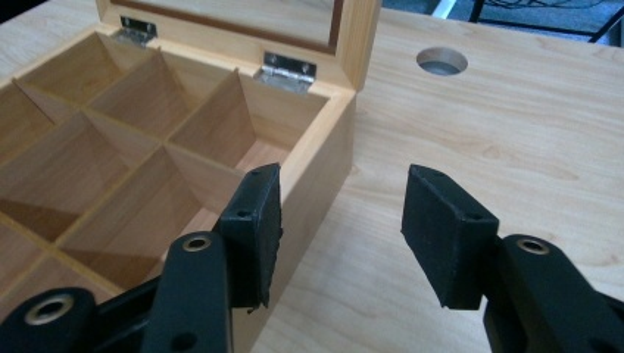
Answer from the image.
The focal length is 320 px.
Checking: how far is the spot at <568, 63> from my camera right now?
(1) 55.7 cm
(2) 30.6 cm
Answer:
(2)
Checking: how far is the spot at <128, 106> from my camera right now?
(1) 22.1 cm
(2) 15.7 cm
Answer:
(1)
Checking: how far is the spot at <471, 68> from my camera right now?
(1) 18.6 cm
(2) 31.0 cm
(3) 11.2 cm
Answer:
(2)
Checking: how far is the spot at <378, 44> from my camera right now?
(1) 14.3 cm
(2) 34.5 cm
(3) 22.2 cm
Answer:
(2)
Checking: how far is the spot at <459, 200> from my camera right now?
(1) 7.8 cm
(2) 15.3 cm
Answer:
(1)
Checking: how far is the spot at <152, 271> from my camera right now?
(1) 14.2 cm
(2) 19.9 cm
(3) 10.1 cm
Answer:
(2)
